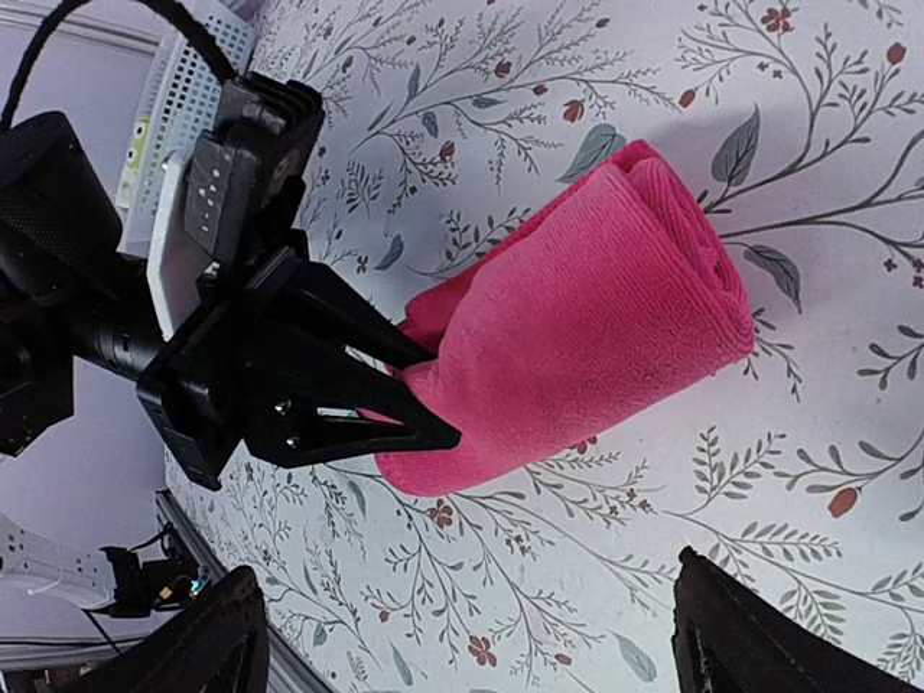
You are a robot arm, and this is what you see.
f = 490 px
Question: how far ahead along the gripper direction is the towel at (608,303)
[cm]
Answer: Around 5.7cm forward.

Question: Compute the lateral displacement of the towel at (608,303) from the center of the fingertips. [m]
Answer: Approximately 0.037m to the right.

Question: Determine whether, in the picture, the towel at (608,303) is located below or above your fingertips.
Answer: In the picture, the towel at (608,303) is above the fingertips.

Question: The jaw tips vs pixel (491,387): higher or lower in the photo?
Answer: The jaw tips are lower in the photo.

